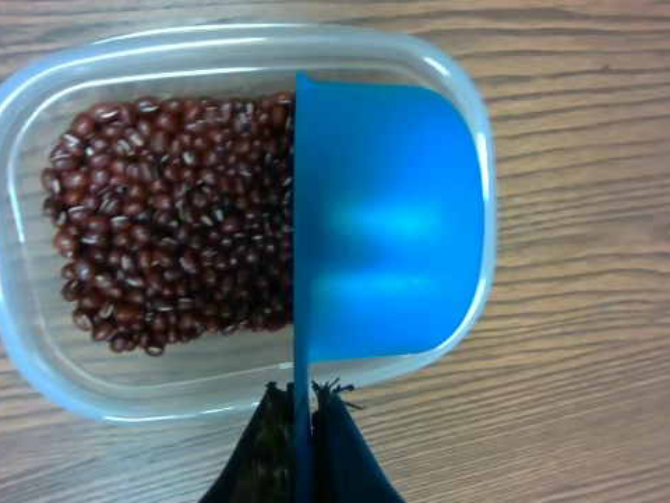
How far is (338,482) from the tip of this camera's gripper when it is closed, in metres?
0.04

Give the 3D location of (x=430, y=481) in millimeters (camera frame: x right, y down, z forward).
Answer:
(56, 135, 268)

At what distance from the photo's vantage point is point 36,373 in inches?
5.08

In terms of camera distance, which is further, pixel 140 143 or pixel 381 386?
pixel 381 386

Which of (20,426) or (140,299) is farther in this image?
(20,426)

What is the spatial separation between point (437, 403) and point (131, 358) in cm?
16.5

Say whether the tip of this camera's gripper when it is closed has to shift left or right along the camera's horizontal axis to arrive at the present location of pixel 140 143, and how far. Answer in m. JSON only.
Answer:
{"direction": "left", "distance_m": 0.064}

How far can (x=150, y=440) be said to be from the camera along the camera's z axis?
0.22 m

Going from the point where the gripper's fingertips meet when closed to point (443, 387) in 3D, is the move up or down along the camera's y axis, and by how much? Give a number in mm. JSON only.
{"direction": "down", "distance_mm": 42}

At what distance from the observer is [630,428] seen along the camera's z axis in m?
0.30

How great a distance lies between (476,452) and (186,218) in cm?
22.0

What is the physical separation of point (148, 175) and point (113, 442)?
0.14 m

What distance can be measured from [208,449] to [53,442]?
72mm

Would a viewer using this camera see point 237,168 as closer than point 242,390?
Yes

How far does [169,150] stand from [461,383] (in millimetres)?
199

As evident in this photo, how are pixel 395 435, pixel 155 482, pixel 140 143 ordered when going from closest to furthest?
pixel 140 143 < pixel 155 482 < pixel 395 435

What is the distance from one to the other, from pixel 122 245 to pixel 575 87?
0.23 meters

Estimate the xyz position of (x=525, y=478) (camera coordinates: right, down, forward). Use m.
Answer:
(0.118, 0.141, 0.286)

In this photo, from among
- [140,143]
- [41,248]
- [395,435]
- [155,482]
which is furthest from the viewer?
[395,435]

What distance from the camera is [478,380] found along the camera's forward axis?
0.26 m

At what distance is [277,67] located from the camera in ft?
0.64

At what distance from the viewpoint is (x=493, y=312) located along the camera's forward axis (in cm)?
25.5

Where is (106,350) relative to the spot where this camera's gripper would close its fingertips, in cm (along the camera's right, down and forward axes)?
(-10.1, 1.1, 10.9)

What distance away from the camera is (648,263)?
27.8 cm

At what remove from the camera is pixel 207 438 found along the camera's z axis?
22.6 cm

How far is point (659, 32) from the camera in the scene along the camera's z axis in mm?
248

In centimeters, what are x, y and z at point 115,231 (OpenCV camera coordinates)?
(-7.7, -0.7, 15.4)
